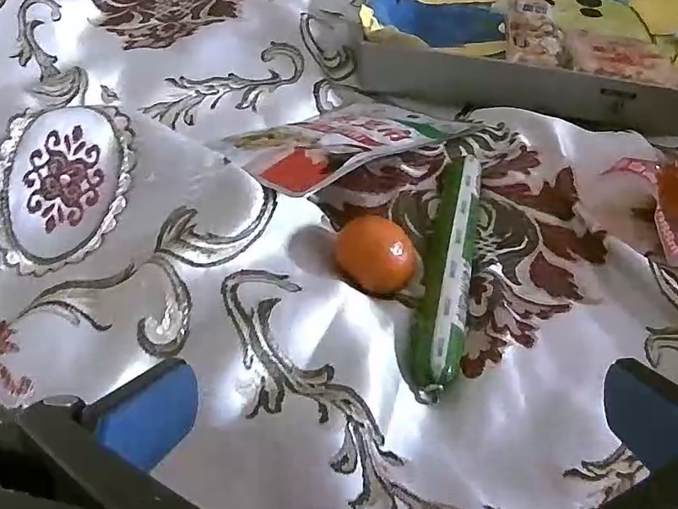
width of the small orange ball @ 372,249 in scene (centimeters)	3.6
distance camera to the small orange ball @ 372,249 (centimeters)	26.1
